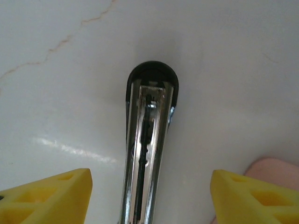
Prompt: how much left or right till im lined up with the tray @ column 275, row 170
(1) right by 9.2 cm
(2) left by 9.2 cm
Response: (1)

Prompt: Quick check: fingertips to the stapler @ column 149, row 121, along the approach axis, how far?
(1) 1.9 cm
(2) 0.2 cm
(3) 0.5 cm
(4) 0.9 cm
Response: (1)

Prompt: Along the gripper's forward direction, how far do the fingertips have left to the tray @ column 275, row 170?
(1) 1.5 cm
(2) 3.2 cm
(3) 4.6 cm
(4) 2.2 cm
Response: (2)

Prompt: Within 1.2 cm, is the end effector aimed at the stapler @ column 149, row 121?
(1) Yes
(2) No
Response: (2)

